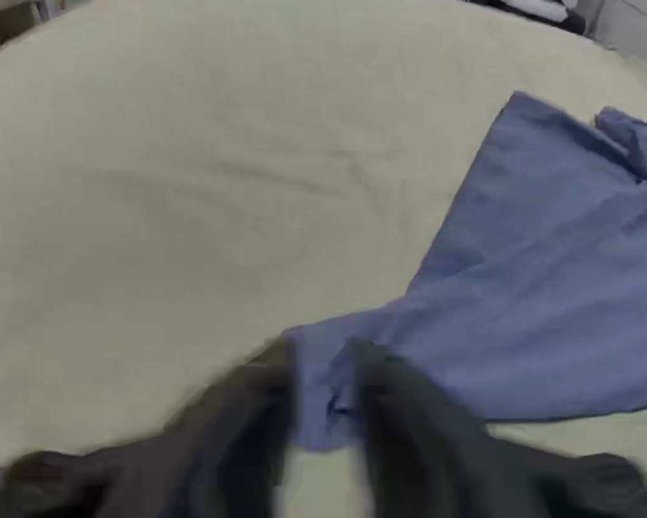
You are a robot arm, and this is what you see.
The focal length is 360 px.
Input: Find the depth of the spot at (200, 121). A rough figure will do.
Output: Around 0.31 m
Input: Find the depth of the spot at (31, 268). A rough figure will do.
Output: Around 0.20 m
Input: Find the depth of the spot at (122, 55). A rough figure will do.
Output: Around 0.41 m
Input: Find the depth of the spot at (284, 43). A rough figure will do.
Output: Around 0.44 m
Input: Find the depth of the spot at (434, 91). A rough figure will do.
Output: Around 0.39 m
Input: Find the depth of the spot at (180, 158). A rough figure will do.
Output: Around 0.27 m
